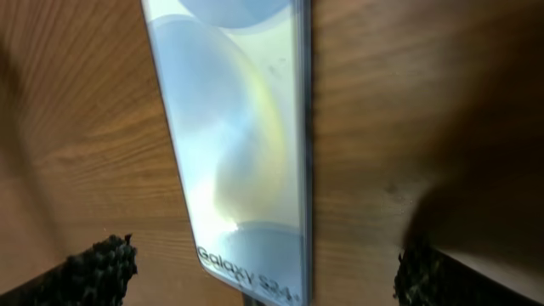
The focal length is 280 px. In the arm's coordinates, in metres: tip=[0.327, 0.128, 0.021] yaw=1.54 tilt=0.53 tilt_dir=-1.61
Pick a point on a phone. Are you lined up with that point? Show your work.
Phone: pixel (231, 45)
Spot straight below the gripper: (299, 215)
Gap right in the image ~ -0.029 m
Gap up in the image ~ 0.065 m
Image right, in the arm's axes = (cos(yaw), sin(yaw)) = (cos(1.54), sin(1.54)) = (0.031, 1.000)
Image up, in the arm's axes = (-sin(yaw), cos(yaw)) = (-1.000, 0.031)
Move = gap right * image right + gap up * image up = -0.029 * (0.031, 1.000) + 0.065 * (-1.000, 0.031) = (-0.066, -0.027) m
New position = tip + move = (0.327, 0.128) + (-0.066, -0.027) = (0.261, 0.101) m
Distance to move = sqrt((-0.066)**2 + (-0.027)**2) = 0.071 m
Lined up (within 0.02 m)? 0.071 >= 0.02, so no
